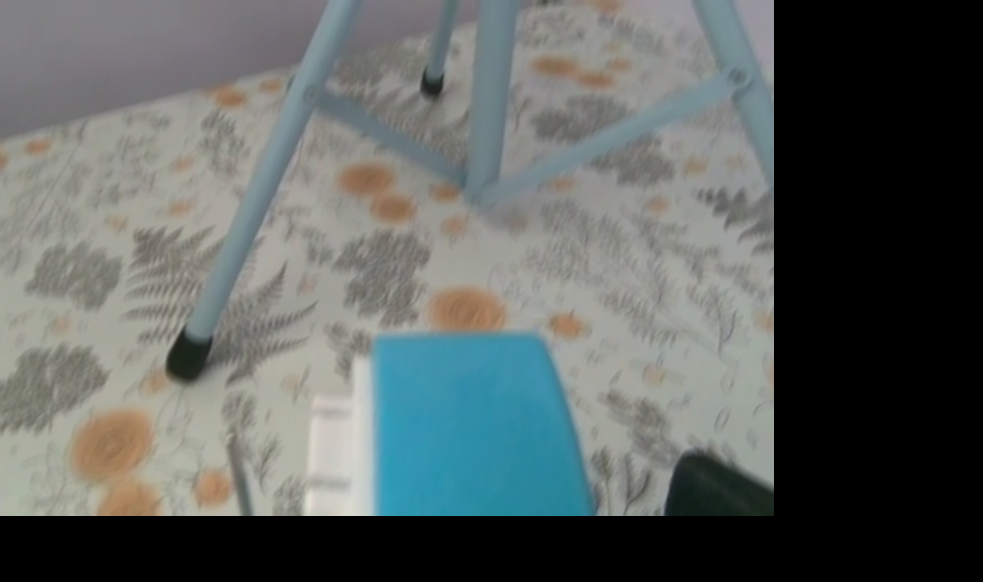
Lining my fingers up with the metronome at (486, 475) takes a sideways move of 1.7 cm to the right.
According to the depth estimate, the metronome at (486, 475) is 7.8 cm from the camera.
